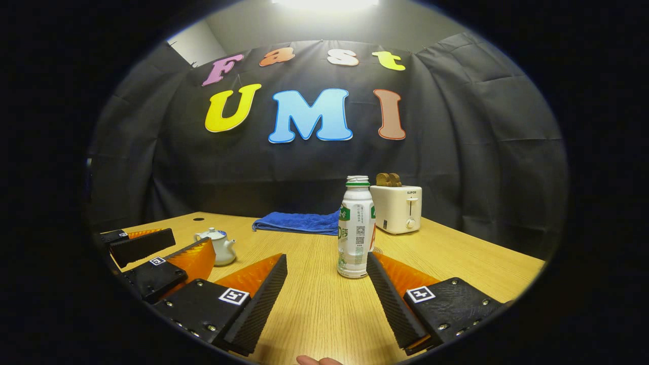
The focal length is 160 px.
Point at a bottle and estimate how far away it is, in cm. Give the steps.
Location: (357, 216)
Edge pixels: (338, 226), (375, 227)
Size in pixels = sqrt((375 - 338)**2 + (227 - 226)**2) = 37 px
True size ~ 6.0 cm
Depth = focal length * true size / size in pixels = 160 * 6.0 / 37 = 25.9 cm
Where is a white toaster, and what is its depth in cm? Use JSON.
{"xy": [397, 201], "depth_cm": 44.5}
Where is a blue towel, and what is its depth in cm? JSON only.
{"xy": [285, 222], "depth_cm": 53.4}
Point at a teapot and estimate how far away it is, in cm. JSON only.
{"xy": [224, 251], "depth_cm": 25.8}
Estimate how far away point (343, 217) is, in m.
0.256
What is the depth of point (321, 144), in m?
0.650
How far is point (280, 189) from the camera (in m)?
0.669
